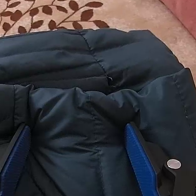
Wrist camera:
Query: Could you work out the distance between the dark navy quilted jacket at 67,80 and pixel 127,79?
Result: They're about 56 mm apart.
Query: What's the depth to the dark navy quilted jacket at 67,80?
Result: Roughly 166 mm from the viewpoint.
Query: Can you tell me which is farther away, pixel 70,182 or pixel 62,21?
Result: It's pixel 62,21.
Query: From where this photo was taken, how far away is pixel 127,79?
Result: I'd say 177 mm.
